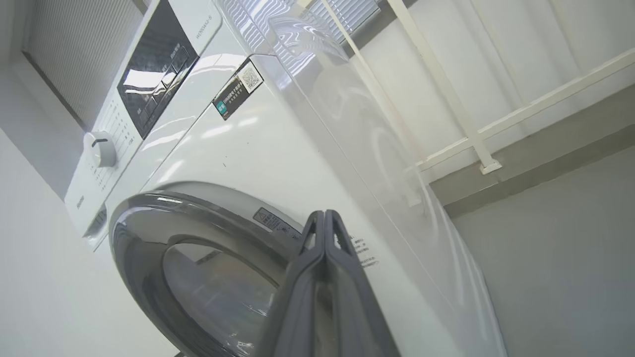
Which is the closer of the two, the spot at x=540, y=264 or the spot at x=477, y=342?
the spot at x=477, y=342
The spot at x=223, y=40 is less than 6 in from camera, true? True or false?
false
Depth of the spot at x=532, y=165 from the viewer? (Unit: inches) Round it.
32 in
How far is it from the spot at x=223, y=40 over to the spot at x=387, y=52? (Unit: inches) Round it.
32 in
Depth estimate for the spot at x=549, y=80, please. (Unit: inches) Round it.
31 in
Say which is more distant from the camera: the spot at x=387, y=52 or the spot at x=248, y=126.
the spot at x=387, y=52
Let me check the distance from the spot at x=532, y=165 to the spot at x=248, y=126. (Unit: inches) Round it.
38 in
